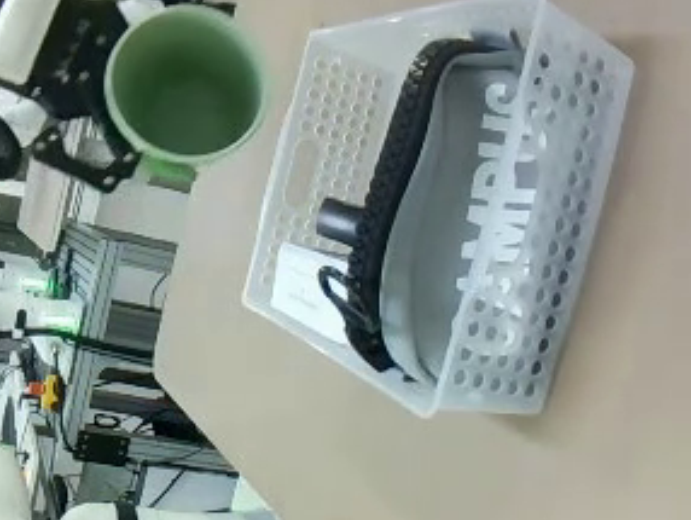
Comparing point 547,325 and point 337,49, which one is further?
point 337,49

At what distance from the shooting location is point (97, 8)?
47.6 cm

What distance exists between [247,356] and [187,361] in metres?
0.181

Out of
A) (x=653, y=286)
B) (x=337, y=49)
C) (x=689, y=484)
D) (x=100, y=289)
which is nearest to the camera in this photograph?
(x=689, y=484)

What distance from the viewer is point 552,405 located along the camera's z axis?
0.442m

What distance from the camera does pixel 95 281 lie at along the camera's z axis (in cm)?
228.4

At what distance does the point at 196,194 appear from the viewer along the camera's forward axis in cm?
108.1

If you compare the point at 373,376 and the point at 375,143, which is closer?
the point at 373,376

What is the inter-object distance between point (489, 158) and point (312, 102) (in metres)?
0.230

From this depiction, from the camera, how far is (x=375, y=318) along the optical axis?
1.426ft

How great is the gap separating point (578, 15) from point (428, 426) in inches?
10.46

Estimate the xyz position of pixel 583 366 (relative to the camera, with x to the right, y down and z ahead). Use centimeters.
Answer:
(12.1, 5.1, 43.0)

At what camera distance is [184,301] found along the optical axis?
3.451 ft

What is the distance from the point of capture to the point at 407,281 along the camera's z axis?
443mm

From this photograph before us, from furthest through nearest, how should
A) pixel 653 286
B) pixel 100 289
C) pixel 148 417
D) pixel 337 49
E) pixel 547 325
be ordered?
pixel 148 417 > pixel 100 289 > pixel 337 49 > pixel 547 325 > pixel 653 286

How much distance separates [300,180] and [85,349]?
69.57 inches

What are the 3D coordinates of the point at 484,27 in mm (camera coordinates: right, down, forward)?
(77, -128, 467)

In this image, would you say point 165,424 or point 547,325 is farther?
point 165,424

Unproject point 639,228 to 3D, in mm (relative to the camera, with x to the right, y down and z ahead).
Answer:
(144, -18, 414)

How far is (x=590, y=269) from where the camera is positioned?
0.441 m

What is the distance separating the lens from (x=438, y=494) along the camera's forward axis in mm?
510

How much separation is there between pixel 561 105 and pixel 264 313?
0.960ft

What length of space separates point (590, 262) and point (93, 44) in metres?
0.297
